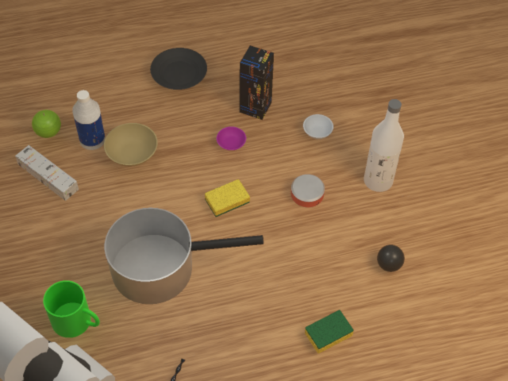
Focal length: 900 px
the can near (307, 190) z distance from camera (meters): 2.26
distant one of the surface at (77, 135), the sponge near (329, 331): surface at (77, 135)
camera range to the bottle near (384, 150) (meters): 2.17
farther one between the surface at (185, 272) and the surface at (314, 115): surface at (314, 115)
